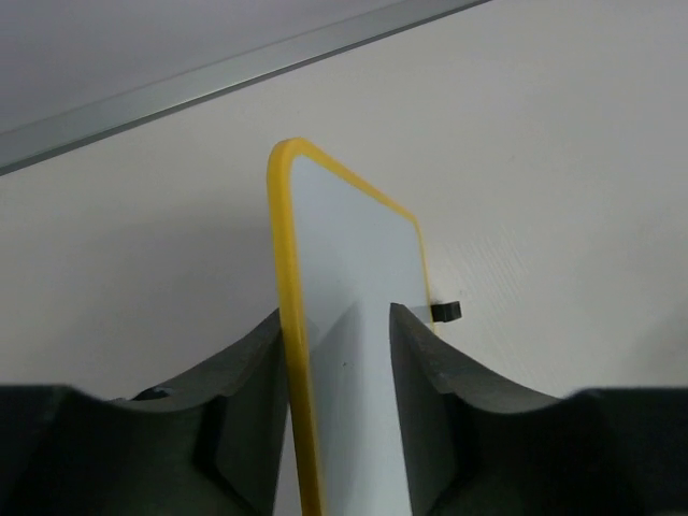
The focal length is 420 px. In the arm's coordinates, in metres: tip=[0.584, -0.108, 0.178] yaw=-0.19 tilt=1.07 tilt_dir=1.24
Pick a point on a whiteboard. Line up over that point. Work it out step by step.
Whiteboard: at (349, 258)
Spot straight below the gripper: (341, 313)
Error right in the image ≈ 0.005 m
Error up in the image ≈ 0.021 m
Image right, in the arm's axes = (cos(yaw), sin(yaw)) = (cos(-0.19), sin(-0.19)) = (0.982, -0.189)
Image up, in the arm's axes = (-sin(yaw), cos(yaw)) = (0.189, 0.982)
Move = error right × image right + error up × image up = 0.005 × (0.982, -0.189) + 0.021 × (0.189, 0.982) = (0.009, 0.020) m
New position = tip + move = (0.584, -0.108) + (0.009, 0.020) = (0.593, -0.088) m
Distance to move = √(0.009² + 0.020²) = 0.022 m
Lined up to begin with (within 0.02 m)? 0.022 ≥ 0.02, so no
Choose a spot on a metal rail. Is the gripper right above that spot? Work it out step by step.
Metal rail: at (215, 75)
Spot straight below the gripper: (341, 313)
Error right in the image ≈ -0.062 m
Error up in the image ≈ 0.190 m
Image right, in the arm's axes = (cos(yaw), sin(yaw)) = (cos(-0.19), sin(-0.19)) = (0.982, -0.189)
Image up, in the arm's axes = (-sin(yaw), cos(yaw)) = (0.189, 0.982)
Move = error right × image right + error up × image up = -0.062 × (0.982, -0.189) + 0.190 × (0.189, 0.982) = (-0.025, 0.198) m
New position = tip + move = (0.584, -0.108) + (-0.025, 0.198) = (0.559, 0.090) m
Distance to move = √((-0.025)² + 0.198²) = 0.200 m
Lined up (within 0.02 m)? 0.200 ≥ 0.02, so no
